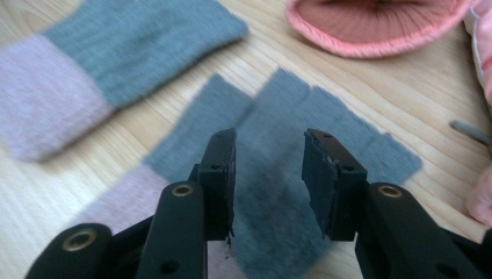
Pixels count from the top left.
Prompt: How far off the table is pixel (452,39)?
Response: ~0.0cm

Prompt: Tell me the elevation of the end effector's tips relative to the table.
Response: ~2.6cm

